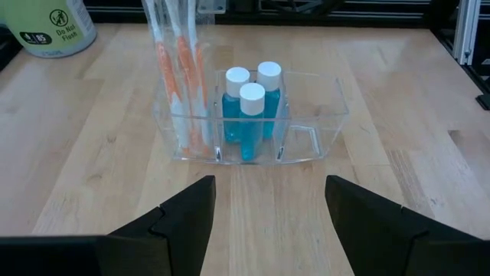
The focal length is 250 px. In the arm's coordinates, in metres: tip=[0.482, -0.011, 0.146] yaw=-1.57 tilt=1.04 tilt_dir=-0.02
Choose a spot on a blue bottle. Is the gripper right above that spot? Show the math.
Blue bottle: at (269, 70)
Going straight down, the gripper lands at: (254, 266)
Offset right in the image ≈ 0.012 m
Offset up in the image ≈ 0.147 m
Image right, in the arm's axes = (cos(yaw), sin(yaw)) = (cos(-1.57), sin(-1.57)) = (0.001, -1.000)
Image up, in the arm's axes = (-sin(yaw), cos(yaw)) = (1.000, 0.001)
Move = offset right · image right + offset up · image up = 0.012 · (0.001, -1.000) + 0.147 · (1.000, 0.001) = (0.147, -0.012) m
Target = tip + move = (0.482, -0.011) + (0.147, -0.012) = (0.629, -0.023) m
Length of the move = √(0.147² + (-0.012)²) = 0.147 m
Lined up (within 0.02 m)? 0.147 ≥ 0.02, so no
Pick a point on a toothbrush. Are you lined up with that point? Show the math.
Toothbrush: at (174, 95)
Going straight down, the gripper lands at: (254, 266)
Offset right in the image ≈ -0.083 m
Offset up in the image ≈ 0.141 m
Image right, in the arm's axes = (cos(yaw), sin(yaw)) = (cos(-1.57), sin(-1.57)) = (0.001, -1.000)
Image up, in the arm's axes = (-sin(yaw), cos(yaw)) = (1.000, 0.001)
Move = offset right · image right + offset up · image up = -0.083 · (0.001, -1.000) + 0.141 · (1.000, 0.001) = (0.141, 0.083) m
Target = tip + move = (0.482, -0.011) + (0.141, 0.083) = (0.623, 0.072) m
Length of the move = √(0.141² + 0.083²) = 0.164 m
Lined up (within 0.02 m)? 0.164 ≥ 0.02, so no
